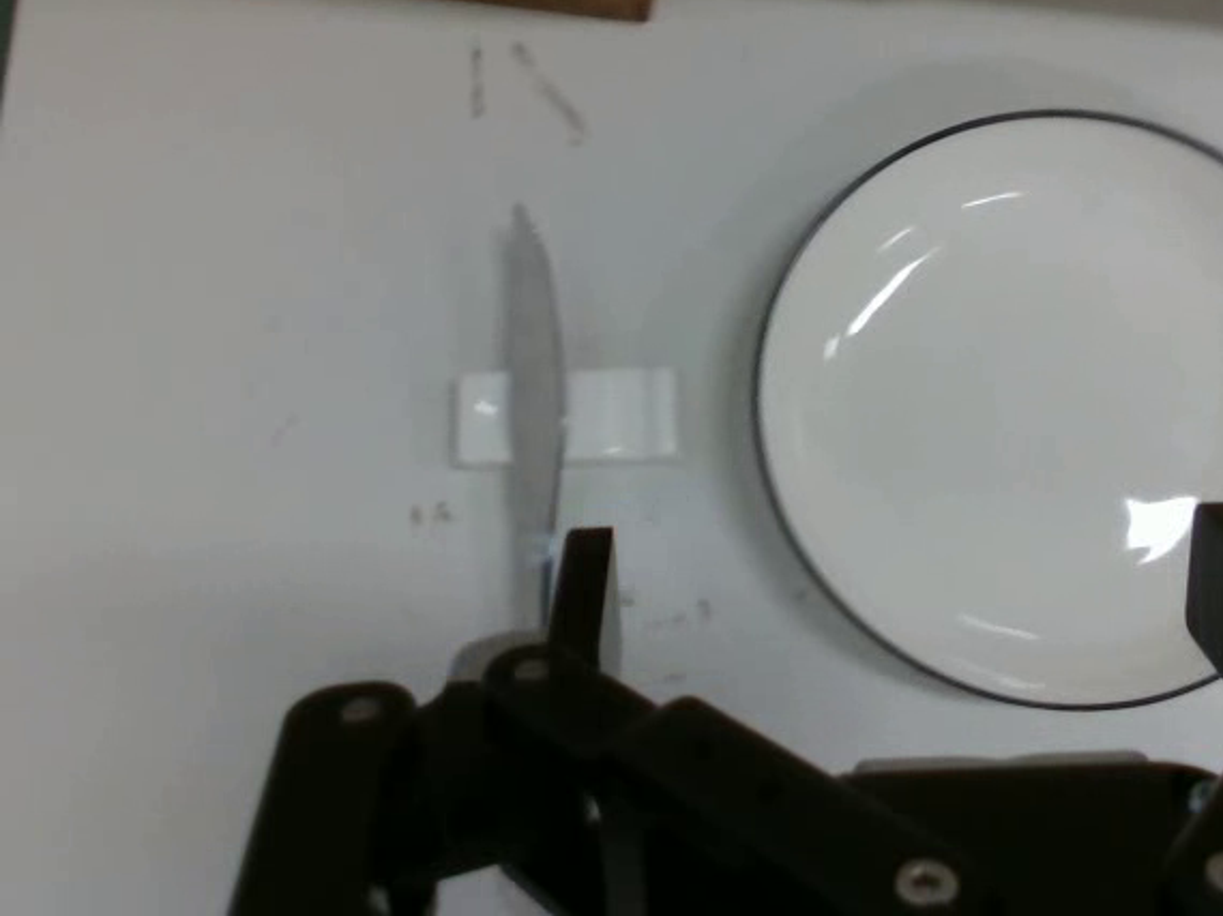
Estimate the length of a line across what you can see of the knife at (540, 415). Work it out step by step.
Physical size ≈ 1.9 cm
Endpoints: (510, 416), (566, 415)
Size in the image = √((566 - 510)² + (416 - 415)²) = 56 px
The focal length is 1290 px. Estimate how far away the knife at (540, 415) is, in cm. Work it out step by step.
Distance = focal length · physical size / size in the image = 1290 · 1.9 / 56 = 43.8 cm
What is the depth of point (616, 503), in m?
0.431
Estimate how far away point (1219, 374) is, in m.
0.413
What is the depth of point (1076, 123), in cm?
41.2
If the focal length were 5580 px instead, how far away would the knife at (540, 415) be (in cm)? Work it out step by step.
Distance = focal length · physical size / size in the image = 5580 · 1.9 / 56 = 189.3 cm
